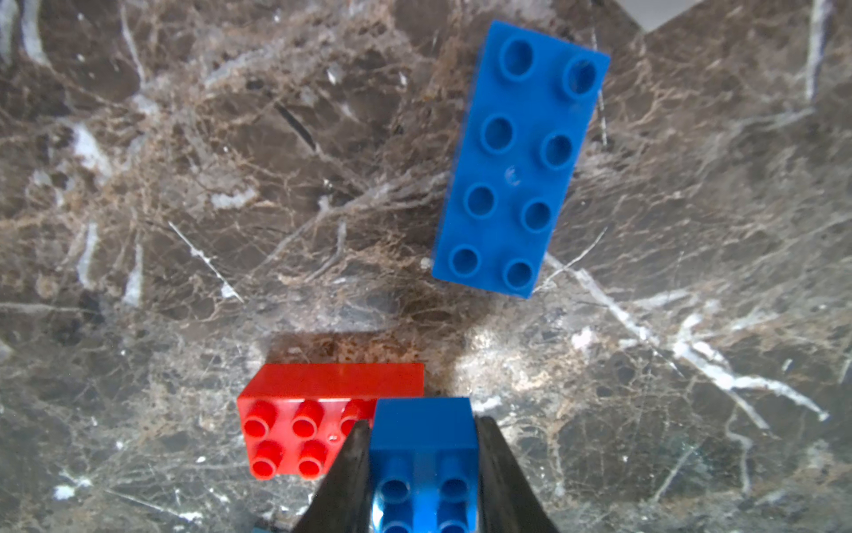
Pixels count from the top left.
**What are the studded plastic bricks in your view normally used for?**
They are normally used for building things in play by snapping them together.

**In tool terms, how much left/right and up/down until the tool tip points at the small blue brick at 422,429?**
The move is 0.0 inches to the left and 0.4 inches up.

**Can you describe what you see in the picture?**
I see toy building bricks on a brown marbled surface with white veins, with one of the bricks between the dark fingers of my gripper.

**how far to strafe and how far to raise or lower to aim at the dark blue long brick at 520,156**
1.0 inches to the right and 3.0 inches up, roughly.

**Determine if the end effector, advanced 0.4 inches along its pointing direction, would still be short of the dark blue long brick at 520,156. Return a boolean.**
True

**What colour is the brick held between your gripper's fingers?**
It is blue.

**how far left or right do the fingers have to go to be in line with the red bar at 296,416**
Roughly 1.7 inches to the left for the red bar at 296,416.

